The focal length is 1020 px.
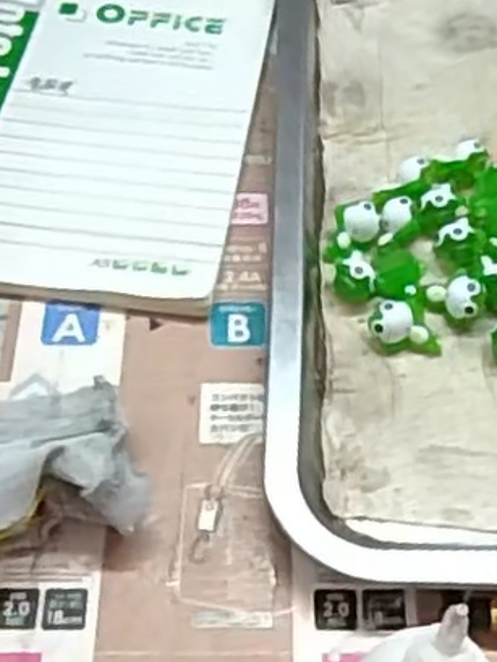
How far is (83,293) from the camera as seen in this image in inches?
14.61

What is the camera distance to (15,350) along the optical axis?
36.0 cm

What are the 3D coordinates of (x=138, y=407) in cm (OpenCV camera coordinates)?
(-3.7, 2.6, 34.5)

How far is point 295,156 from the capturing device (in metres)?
0.388

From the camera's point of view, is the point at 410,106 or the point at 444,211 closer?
the point at 444,211

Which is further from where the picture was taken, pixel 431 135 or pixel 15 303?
pixel 431 135

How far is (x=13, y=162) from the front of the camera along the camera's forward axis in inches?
16.02

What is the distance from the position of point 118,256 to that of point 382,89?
0.144m

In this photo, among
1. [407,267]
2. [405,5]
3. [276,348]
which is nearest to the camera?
[276,348]

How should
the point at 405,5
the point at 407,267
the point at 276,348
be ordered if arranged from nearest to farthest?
1. the point at 276,348
2. the point at 407,267
3. the point at 405,5

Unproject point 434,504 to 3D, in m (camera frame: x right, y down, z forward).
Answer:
(0.059, 0.055, 0.321)

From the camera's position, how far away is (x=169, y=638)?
29.7 cm

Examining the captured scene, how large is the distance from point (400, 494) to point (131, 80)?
21.9 cm

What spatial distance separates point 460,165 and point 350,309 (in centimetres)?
8.0

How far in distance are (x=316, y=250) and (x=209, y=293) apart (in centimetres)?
4.4

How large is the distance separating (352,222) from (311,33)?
0.111 metres

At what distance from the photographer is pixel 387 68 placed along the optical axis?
0.446m

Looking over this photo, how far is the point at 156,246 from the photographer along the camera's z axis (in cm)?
37.9

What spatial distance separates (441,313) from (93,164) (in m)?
0.150

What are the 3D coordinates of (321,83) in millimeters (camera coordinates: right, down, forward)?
(31, -105, 437)

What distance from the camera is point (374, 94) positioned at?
0.436 meters

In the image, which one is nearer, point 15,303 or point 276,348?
point 276,348

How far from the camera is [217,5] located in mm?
461
